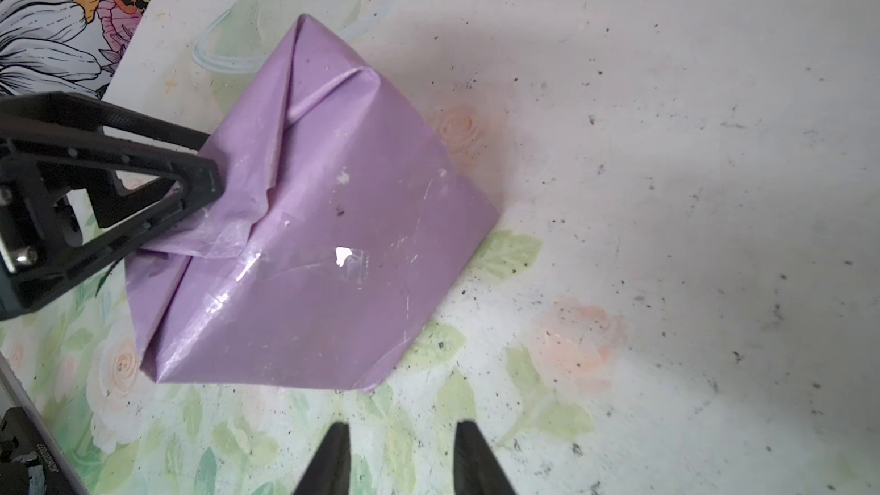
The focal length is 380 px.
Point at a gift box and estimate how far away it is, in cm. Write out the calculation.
Pixel: (292, 288)
Edges: (209, 382), (408, 102)
Size in pixels = √((408 - 209)² + (382 - 102)²) = 344 px
Actual size ≈ 13.8 cm
Distance from the camera = focal length · actual size / size in pixels = 380 · 13.8 / 344 = 15.2 cm
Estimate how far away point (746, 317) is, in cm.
17.9
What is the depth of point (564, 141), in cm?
23.8
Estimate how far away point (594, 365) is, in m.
0.20
